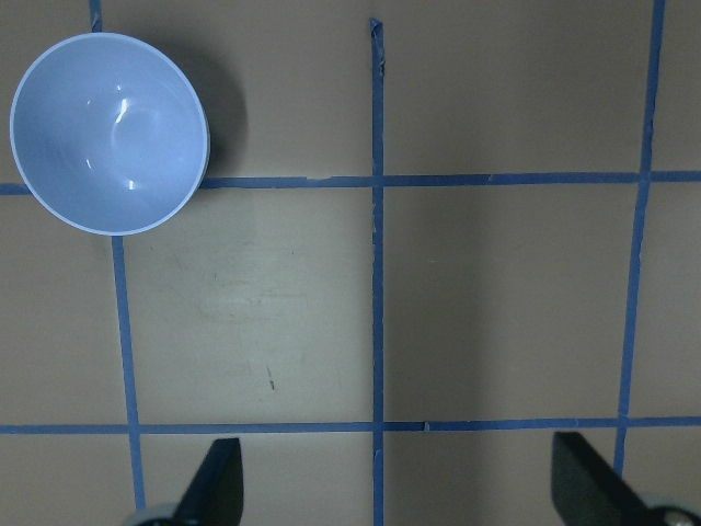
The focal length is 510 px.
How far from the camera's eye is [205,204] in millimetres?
462

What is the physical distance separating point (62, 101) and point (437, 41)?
0.31m

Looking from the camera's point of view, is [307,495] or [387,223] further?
[307,495]

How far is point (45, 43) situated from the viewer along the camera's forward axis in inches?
17.19

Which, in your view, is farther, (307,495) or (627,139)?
(307,495)

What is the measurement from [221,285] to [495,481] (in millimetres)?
335

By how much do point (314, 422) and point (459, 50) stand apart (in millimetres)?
369

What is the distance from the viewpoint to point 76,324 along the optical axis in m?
0.48

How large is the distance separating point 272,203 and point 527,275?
0.24m

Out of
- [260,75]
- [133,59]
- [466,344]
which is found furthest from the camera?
[466,344]

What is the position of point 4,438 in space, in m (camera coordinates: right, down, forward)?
(-0.346, 0.173, 0.502)

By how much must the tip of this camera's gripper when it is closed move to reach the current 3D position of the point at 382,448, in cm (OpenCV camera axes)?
(1.7, 12.5, 34.5)

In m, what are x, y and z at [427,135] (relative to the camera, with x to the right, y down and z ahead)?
(0.066, -0.115, 0.451)

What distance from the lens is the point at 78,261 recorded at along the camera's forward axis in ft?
1.54

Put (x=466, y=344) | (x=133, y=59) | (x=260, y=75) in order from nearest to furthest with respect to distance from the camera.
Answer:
(x=133, y=59) < (x=260, y=75) < (x=466, y=344)

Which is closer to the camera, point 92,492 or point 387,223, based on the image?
point 387,223

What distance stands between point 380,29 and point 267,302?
263 millimetres

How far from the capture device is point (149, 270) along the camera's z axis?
47.3 centimetres

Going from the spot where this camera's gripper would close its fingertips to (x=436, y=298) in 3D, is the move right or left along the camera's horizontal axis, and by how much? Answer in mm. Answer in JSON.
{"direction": "right", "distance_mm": 66}

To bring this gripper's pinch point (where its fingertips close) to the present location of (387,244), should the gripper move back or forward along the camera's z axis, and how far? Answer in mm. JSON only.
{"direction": "forward", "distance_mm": 309}

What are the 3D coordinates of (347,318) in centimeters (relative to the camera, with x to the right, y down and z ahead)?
(-0.5, 5.1, 48.2)

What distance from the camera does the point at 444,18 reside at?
434 mm

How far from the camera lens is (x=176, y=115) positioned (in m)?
0.43

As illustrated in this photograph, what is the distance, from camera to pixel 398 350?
1.598 feet

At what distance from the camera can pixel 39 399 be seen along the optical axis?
49.5cm

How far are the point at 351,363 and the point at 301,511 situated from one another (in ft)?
0.55

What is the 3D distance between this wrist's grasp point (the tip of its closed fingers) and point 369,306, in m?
0.32
